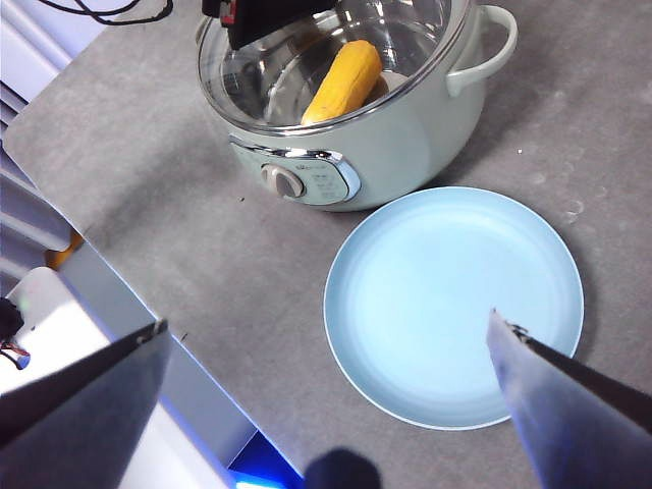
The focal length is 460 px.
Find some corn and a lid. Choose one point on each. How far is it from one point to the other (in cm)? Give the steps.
Corn: at (354, 71), depth ≈ 41.3 cm
Lid: at (261, 86), depth ≈ 46.7 cm
Difference in the image plane ≈ 9.2 cm
Depth difference = 46.7 - 41.3 = 5.4 cm
Straight-line distance = sqrt(difference in the image plane^2 + depth difference^2) = sqrt(9.2^2 + 5.4^2) = 10.7 cm
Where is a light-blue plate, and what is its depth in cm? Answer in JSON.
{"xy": [420, 274], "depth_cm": 40.2}
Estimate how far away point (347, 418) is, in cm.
36.8
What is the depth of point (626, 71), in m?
0.435
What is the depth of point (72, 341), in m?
0.509
